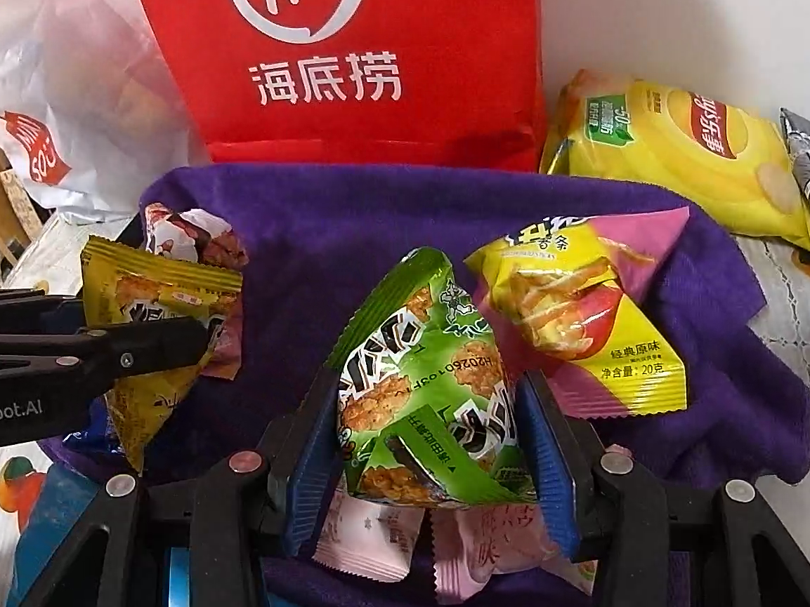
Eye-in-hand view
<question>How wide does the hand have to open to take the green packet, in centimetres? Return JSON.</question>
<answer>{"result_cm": 4.2}</answer>
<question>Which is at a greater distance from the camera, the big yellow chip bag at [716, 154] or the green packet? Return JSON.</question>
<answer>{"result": "big yellow chip bag"}</answer>
